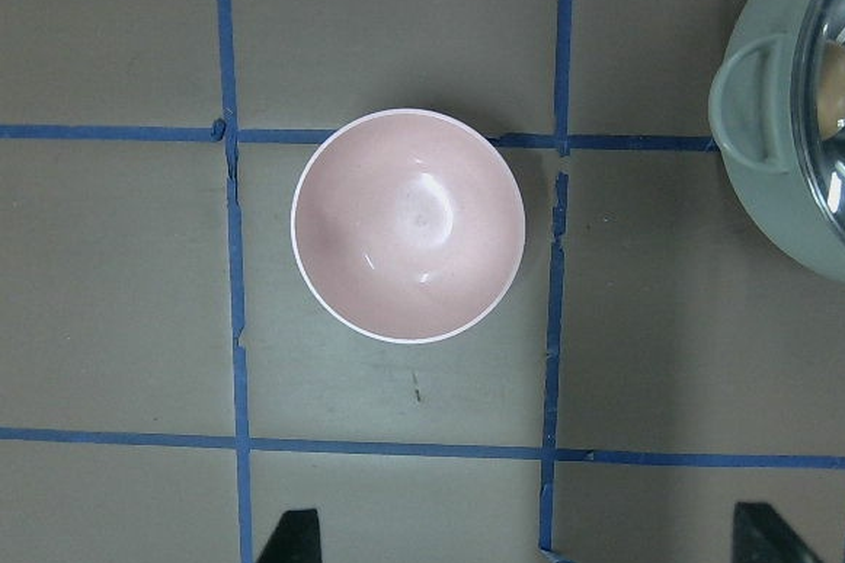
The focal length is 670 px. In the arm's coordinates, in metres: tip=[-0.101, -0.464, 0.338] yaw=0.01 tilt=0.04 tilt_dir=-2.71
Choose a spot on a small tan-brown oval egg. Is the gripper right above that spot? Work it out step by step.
Small tan-brown oval egg: at (838, 85)
Where the gripper would land: (504, 301)
Offset right in the image ≈ 0.195 m
Offset up in the image ≈ 0.138 m
Image right, in the arm's axes = (cos(yaw), sin(yaw)) = (cos(0.01), sin(0.01)) = (1.000, 0.010)
Image up, in the arm's axes = (-sin(yaw), cos(yaw)) = (-0.010, 1.000)
Move = offset right · image right + offset up · image up = 0.195 · (1.000, 0.010) + 0.138 · (-0.010, 1.000) = (0.194, 0.140) m
Goal = tip + move = (-0.101, -0.464) + (0.194, 0.140) = (0.093, -0.324) m
Length of the move = √(0.194² + 0.140²) = 0.239 m
Lined up (within 0.02 m)? 0.239 ≥ 0.02, so no
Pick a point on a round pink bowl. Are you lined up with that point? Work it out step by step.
Round pink bowl: at (409, 207)
Where the gripper would land: (504, 301)
Offset right in the image ≈ -0.068 m
Offset up in the image ≈ 0.071 m
Image right, in the arm's axes = (cos(yaw), sin(yaw)) = (cos(0.01), sin(0.01)) = (1.000, 0.010)
Image up, in the arm's axes = (-sin(yaw), cos(yaw)) = (-0.010, 1.000)
Move = offset right · image right + offset up · image up = -0.068 · (1.000, 0.010) + 0.071 · (-0.010, 1.000) = (-0.069, 0.070) m
Goal = tip + move = (-0.101, -0.464) + (-0.069, 0.070) = (-0.170, -0.394) m
Length of the move = √((-0.069)² + 0.070²) = 0.098 m
Lined up (within 0.02 m)? 0.098 ≥ 0.02, so no
